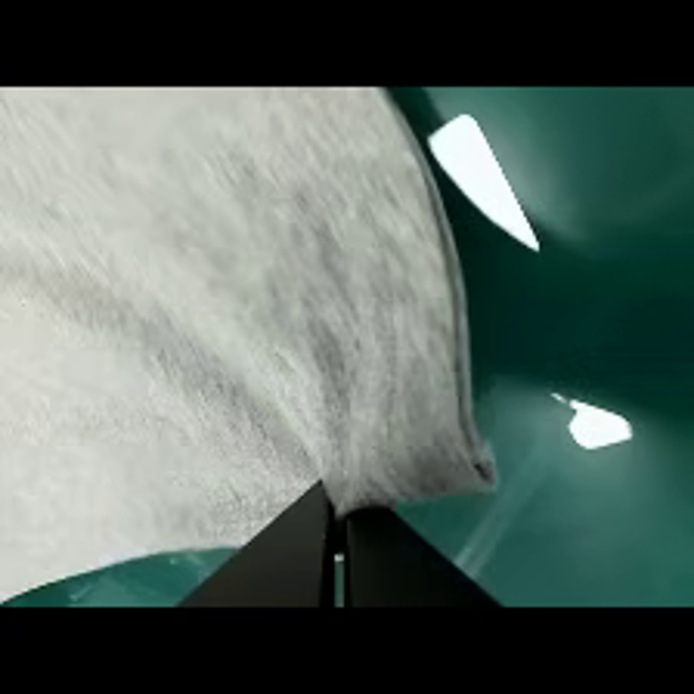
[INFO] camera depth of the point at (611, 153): 14.5 centimeters.
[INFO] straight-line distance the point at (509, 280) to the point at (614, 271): 2.3 centimeters.
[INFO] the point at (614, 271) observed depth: 15.5 centimeters.
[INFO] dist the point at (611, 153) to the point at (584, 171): 0.6 centimeters.
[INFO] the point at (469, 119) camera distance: 15.7 centimeters.
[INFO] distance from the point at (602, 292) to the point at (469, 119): 4.9 centimeters.
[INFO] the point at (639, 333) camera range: 15.9 centimeters.
